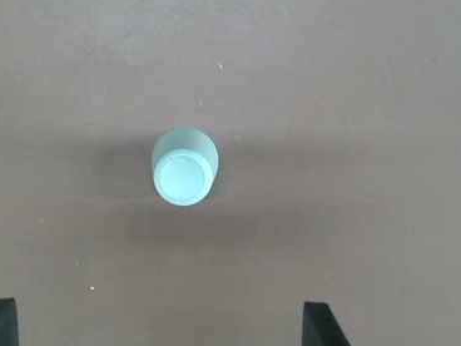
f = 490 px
The axial distance from the jaws to the light blue cup @ x=184, y=153 is 11.7 inches.
The lateral and vertical move bringing the gripper in line with the light blue cup @ x=184, y=153 is 0.1 inches to the right and 0.4 inches up.
